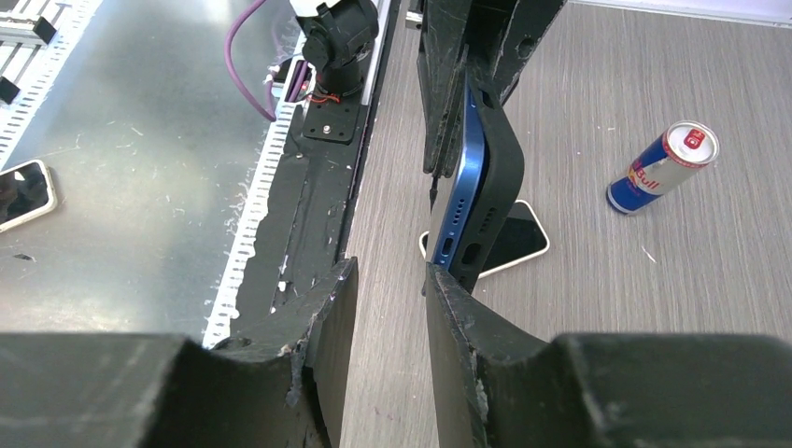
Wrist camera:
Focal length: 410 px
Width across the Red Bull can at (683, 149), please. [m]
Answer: 0.050
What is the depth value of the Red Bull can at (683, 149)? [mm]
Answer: 404
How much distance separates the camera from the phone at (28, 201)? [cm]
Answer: 50.4
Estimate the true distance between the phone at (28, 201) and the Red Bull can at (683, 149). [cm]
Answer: 76.2
